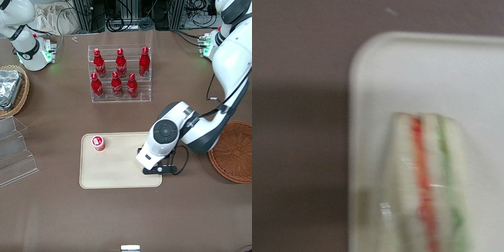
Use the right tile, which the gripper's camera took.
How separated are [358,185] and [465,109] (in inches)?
4.20

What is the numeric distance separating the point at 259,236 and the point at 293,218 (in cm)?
3.4

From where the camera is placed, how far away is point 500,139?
0.268 m

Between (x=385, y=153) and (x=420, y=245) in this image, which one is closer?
(x=420, y=245)

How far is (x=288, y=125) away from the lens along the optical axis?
28.4 centimetres

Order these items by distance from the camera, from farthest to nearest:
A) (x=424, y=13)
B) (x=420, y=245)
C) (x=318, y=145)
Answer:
(x=318, y=145) → (x=424, y=13) → (x=420, y=245)

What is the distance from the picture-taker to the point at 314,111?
280 mm

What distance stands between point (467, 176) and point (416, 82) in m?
0.088

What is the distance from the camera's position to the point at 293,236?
0.298 m

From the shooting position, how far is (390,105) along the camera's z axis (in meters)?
0.272

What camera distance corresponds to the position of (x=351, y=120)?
10.91 inches

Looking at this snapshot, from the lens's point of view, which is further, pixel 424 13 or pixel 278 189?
pixel 278 189

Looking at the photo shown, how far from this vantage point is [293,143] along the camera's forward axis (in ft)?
0.936

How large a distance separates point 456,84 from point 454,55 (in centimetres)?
2.2

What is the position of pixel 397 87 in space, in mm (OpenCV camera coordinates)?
(15, -30, 269)

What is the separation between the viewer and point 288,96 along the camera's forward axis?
0.918ft

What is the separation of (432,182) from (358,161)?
0.074 metres

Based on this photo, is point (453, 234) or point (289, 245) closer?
point (453, 234)

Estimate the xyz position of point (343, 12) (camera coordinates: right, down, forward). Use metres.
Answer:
(-0.025, -0.085, 0.267)

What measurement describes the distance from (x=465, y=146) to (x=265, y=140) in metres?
0.161

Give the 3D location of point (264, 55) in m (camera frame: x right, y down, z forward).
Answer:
(-0.087, -0.054, 0.277)

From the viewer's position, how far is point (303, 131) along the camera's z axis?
28.3cm

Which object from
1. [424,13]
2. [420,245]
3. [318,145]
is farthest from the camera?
[318,145]
